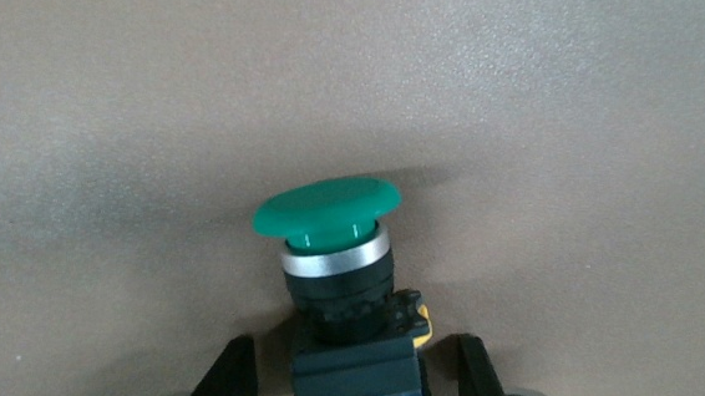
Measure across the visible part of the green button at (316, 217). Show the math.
Physical size: about 3.6 cm
Edge pixels: (254, 228), (397, 205)
Size in pixels = sqrt((397 - 254)^2 + (228 - 205)^2) = 145 px
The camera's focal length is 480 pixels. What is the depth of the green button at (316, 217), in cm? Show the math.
Distance = focal length * physical size / size in pixels = 480 * 3.6 / 145 = 11.9 cm
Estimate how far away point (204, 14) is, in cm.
13.8
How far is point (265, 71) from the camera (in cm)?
14.1
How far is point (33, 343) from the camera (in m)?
0.148
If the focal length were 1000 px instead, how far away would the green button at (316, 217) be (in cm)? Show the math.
Distance = focal length * physical size / size in pixels = 1000 * 3.6 / 145 = 24.8 cm
